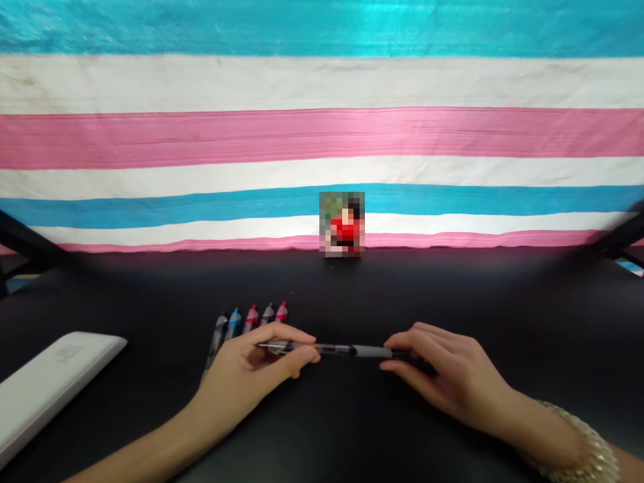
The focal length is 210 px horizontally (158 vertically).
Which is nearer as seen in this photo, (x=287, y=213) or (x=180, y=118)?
(x=180, y=118)

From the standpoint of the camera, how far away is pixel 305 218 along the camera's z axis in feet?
1.276

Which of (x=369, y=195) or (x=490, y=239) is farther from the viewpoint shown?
(x=490, y=239)

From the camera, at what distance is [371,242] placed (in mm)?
427

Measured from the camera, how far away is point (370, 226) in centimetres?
40.0

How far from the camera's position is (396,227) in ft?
1.301

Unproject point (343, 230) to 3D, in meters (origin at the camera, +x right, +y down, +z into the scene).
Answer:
(0.041, -0.029, 0.389)

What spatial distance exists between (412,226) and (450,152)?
17.3cm

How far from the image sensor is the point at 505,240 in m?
0.407

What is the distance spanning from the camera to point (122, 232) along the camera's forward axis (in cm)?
39.8

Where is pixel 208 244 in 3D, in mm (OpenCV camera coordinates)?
(-227, 8, 443)

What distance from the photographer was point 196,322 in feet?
1.463

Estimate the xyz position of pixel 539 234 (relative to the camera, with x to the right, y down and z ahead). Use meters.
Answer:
(0.463, -0.021, 0.393)

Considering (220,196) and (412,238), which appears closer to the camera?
(220,196)

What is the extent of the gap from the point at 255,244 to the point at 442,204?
1.232ft

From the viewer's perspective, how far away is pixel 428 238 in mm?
411

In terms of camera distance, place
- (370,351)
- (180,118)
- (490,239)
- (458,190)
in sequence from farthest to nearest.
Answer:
(490,239)
(458,190)
(180,118)
(370,351)

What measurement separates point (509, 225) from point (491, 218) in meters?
0.050

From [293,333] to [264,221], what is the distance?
25.2 cm

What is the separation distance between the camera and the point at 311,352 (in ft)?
0.654

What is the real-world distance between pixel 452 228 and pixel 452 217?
34 millimetres

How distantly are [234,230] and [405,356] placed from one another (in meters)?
0.361

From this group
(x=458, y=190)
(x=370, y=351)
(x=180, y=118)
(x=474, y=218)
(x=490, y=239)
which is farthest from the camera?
(x=490, y=239)
